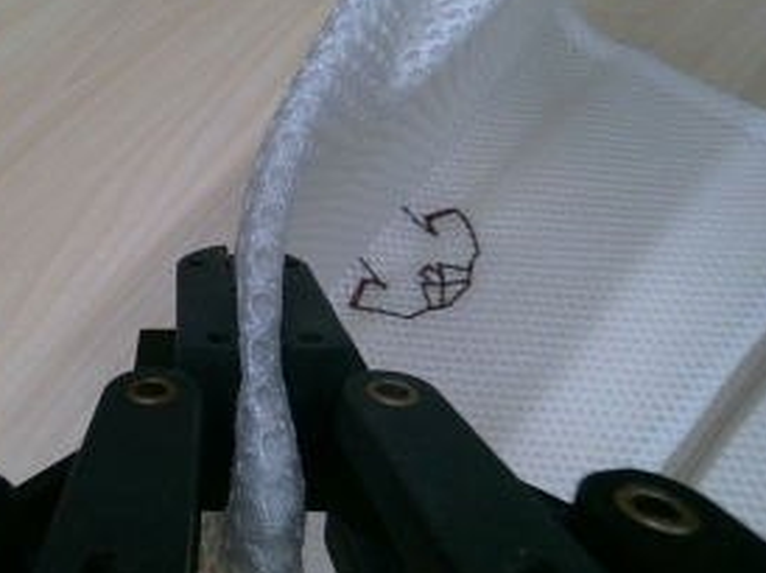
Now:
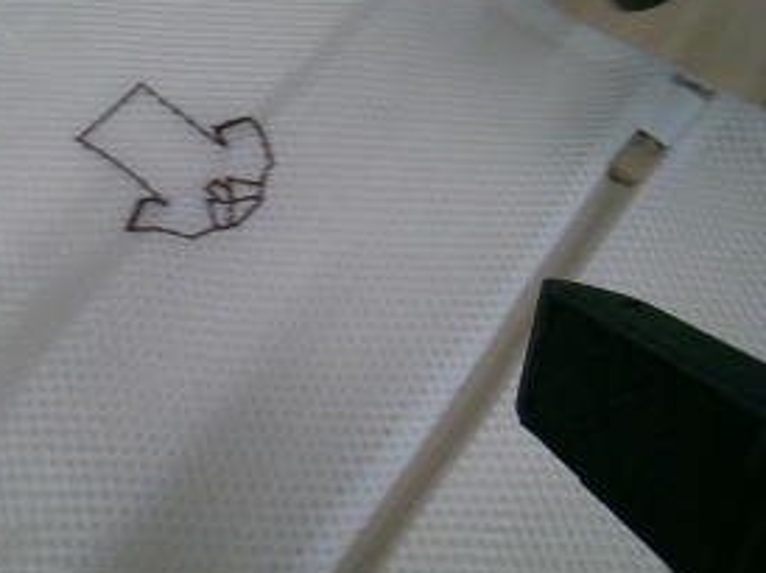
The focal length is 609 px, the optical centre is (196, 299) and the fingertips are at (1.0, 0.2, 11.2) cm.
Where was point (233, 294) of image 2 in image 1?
[447, 368]
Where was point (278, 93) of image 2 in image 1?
[482, 188]
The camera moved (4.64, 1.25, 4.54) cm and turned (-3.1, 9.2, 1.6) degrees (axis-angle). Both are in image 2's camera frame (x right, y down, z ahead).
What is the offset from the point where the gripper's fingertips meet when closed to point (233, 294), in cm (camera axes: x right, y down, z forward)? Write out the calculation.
In image 1: (447, 368)
Lens distortion: small
Corrected for the turn = (447, 368) rotated by (3.1, -9.2, -1.6) degrees = (339, 327)
Disparity in x = 339 - 233 = 106 px
Pixels from centre = 339 - 196 = 143 px
Depth = (focal length * move right - pixels from centre * move ahead) / disparity = (609 * 4.64 - 143 * 4.54) / 106 = (2825.76 - 649.22) / 106 = 2176.54 / 106 = 20.5 cm
Right of the camera = (x - centre x) * depth / focal length = (233 - 196) * 20.5 / 609 = 1.2 cm
Down from the camera = (y - centre y) * depth / focal length = (294 - 299) * 20.5 / 609 = -0.2 cm
Offset = (right, down, depth) - fingertips = (1.2, -0.2, 20.5) - (1.0, 0.2, 11.2) = (0.2, -0.4, 9.3) cm
Between the fingers? no
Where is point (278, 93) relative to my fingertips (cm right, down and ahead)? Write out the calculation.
In image 1: (482, 188)
Lens distortion: small
Corrected for the turn = (482, 188) rotated by (3.1, -9.2, -1.6) degrees = (369, 155)
Disparity in x = 369 - 278 = 91 px
Pixels from centre = 369 - 196 = 173 px
Depth = (focal length * move right - pixels from centre * move ahead) / disparity = (609 * 4.64 - 173 * 4.54) / 91 = (2825.76 - 785.42) / 91 = 2040.34 / 91 = 22.4 cm
Right of the camera = (x - centre x) * depth / focal length = (278 - 196) * 22.4 / 609 = 3.0 cm
Down from the camera = (y - centre y) * depth / focal length = (93 - 299) * 22.4 / 609 = -7.6 cm
Offset = (right, down, depth) - fingertips = (3.0, -7.6, 22.4) - (1.0, 0.2, 11.2) = (2.0, -7.8, 11.2) cm
Between the fingers? no
